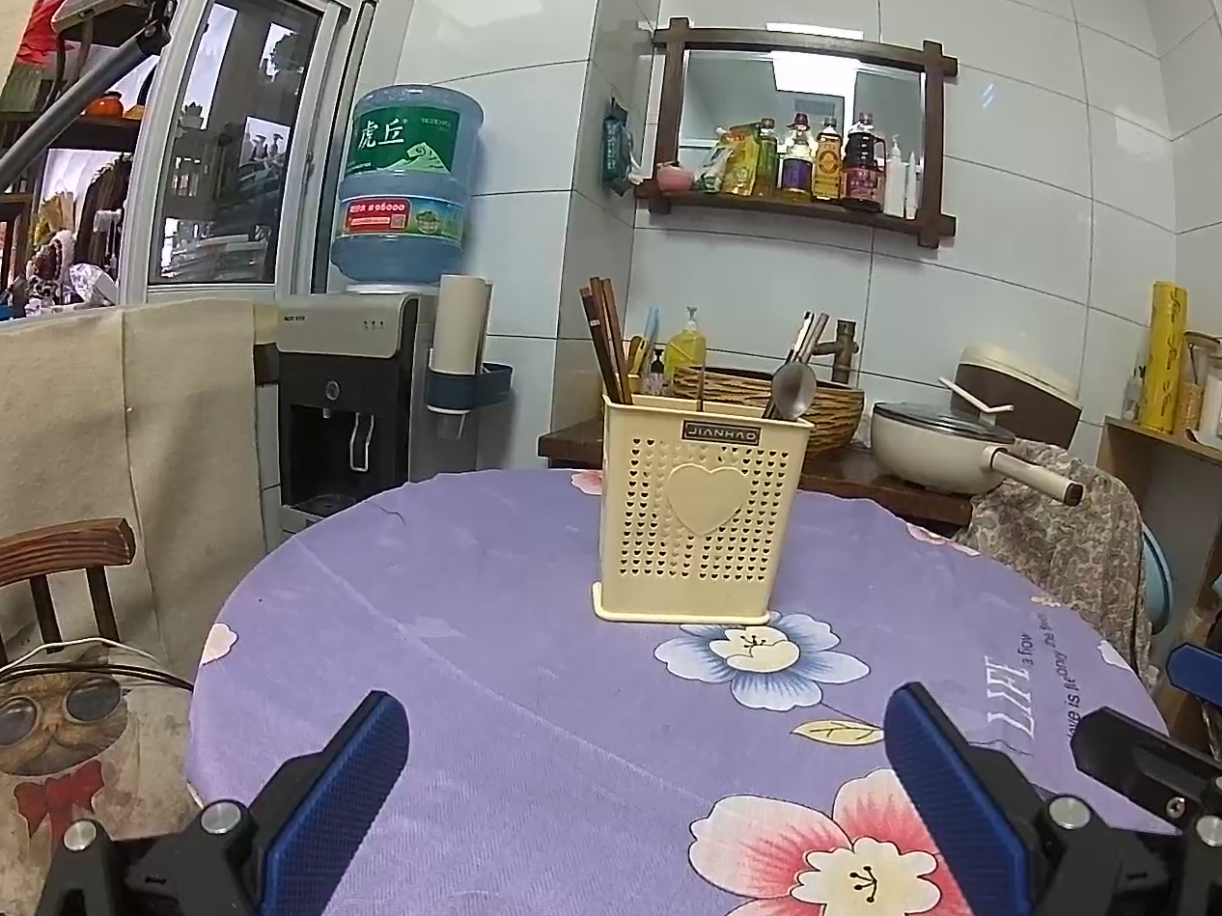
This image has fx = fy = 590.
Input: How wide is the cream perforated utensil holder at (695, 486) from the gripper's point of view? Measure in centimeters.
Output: 13.4 cm.
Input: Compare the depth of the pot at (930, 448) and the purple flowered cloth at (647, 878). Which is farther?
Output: The pot.
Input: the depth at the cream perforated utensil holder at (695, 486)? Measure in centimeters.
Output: 40.1 cm.
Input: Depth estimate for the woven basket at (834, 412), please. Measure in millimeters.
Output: 1031 mm.
